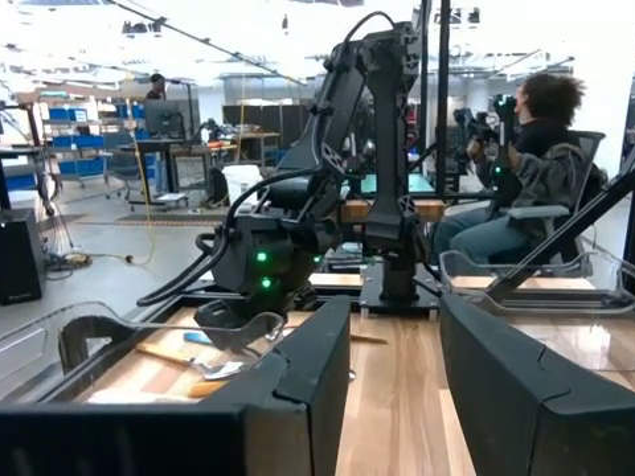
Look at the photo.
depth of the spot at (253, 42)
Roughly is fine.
It's roughly 5.1 meters from the lens.
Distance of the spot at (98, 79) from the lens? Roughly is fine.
Close to 5.2 meters.
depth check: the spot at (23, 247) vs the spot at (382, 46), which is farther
The spot at (23, 247) is deeper.
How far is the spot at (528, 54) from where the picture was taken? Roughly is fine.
About 4.5 meters.
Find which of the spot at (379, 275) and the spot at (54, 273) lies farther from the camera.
Looks like the spot at (54, 273).
